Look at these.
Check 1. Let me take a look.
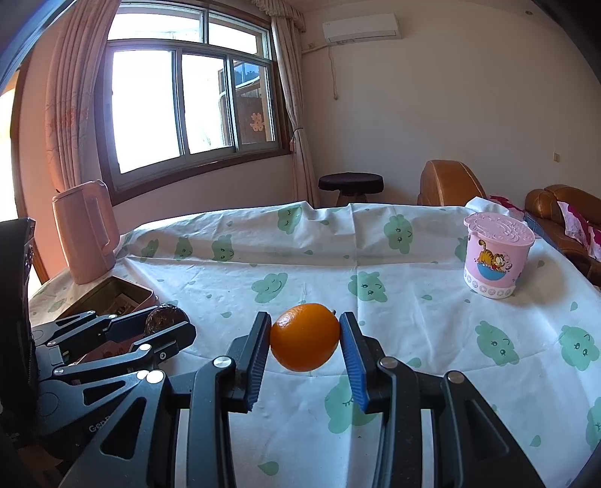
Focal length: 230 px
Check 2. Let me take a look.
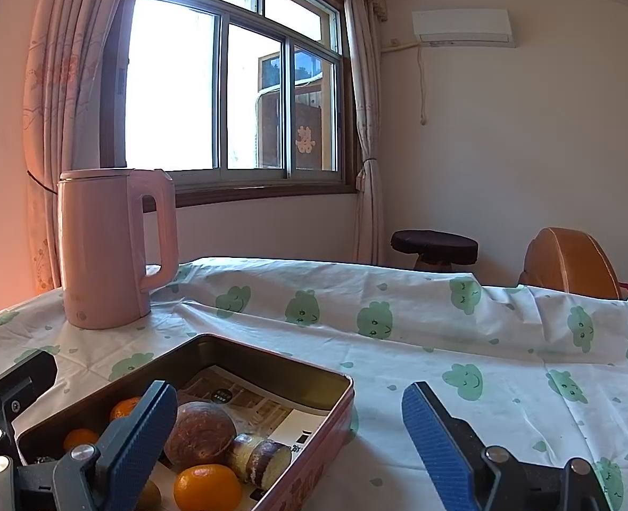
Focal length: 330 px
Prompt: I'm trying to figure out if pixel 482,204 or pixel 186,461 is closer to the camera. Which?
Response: pixel 186,461

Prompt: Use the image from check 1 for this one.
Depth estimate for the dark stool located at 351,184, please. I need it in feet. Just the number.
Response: 6.1

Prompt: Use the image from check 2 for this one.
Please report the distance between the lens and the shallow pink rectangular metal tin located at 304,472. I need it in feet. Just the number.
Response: 0.5

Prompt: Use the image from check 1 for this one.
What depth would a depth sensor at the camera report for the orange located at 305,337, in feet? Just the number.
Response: 0.4

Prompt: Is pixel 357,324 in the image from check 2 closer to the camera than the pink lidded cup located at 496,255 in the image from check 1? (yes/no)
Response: No

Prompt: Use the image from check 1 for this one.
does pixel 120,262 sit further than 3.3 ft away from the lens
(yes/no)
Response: No

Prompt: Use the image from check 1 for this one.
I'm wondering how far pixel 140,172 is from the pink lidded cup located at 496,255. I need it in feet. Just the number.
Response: 5.0

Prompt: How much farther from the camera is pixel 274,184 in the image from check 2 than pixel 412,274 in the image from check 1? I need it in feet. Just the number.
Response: 4.8

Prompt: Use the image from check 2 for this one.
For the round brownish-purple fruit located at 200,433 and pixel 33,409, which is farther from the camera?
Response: pixel 33,409

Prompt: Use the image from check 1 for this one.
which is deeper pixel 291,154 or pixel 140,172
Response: pixel 291,154

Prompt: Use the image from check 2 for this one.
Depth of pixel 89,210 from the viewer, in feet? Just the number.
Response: 1.1

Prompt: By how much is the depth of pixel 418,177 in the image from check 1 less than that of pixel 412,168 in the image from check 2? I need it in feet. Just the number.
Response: 1.4

